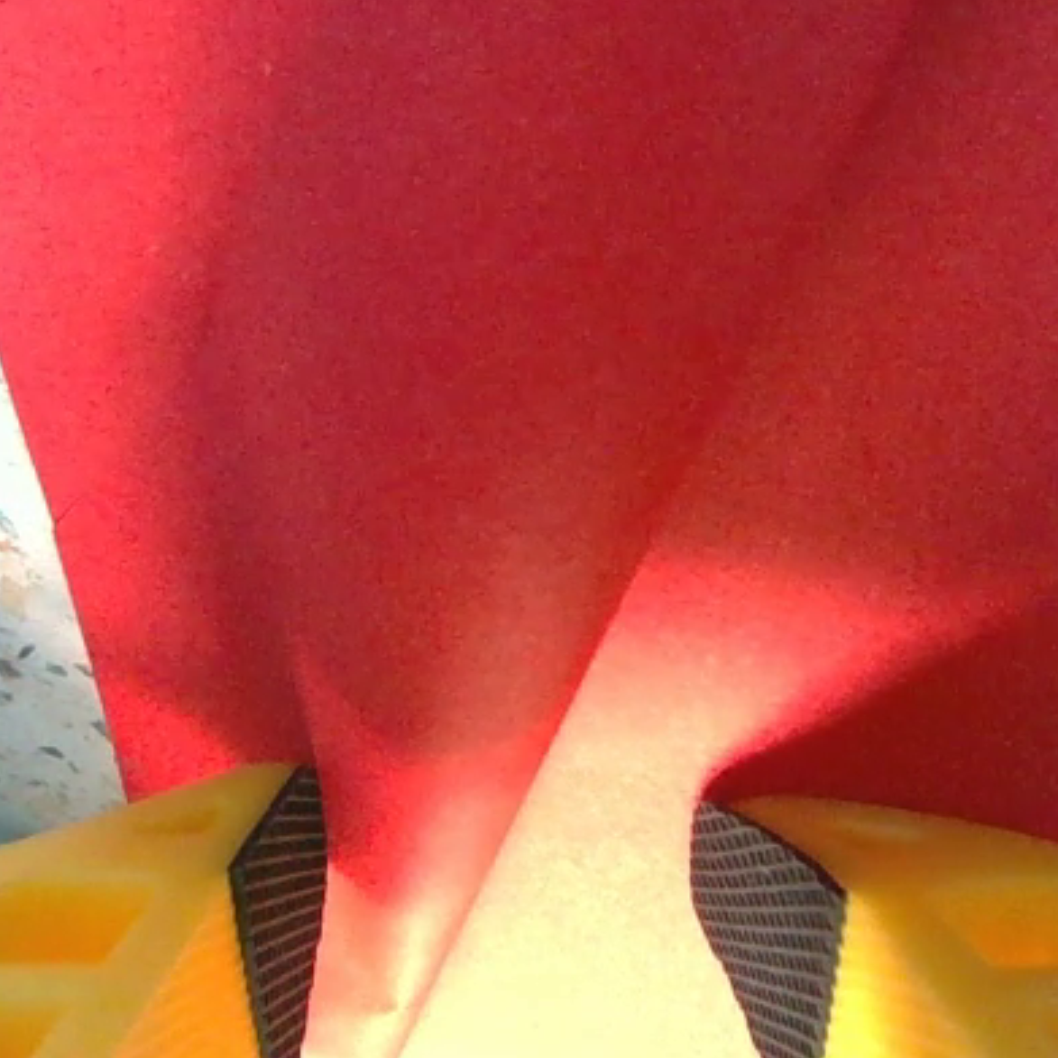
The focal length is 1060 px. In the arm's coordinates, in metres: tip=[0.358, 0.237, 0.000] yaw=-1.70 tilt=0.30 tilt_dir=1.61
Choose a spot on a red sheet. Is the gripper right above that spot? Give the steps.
Red sheet: at (767, 220)
Spot straight below the gripper: (540, 804)
Error right in the image ≈ 0.015 m
Error up in the image ≈ 0.055 m
Image right, in the arm's axes = (cos(yaw), sin(yaw)) = (cos(-1.70), sin(-1.70)) = (-0.129, -0.992)
Image up, in the arm's axes = (-sin(yaw), cos(yaw)) = (0.992, -0.129)
Move = error right × image right + error up × image up = 0.015 × (-0.129, -0.992) + 0.055 × (0.992, -0.129) = (0.053, -0.022) m
Goal = tip + move = (0.358, 0.237) + (0.053, -0.022) = (0.411, 0.215) m
Distance to move = √(0.053² + (-0.022)²) = 0.057 m
Lined up (within 0.02 m)? 0.057 ≥ 0.02, so no
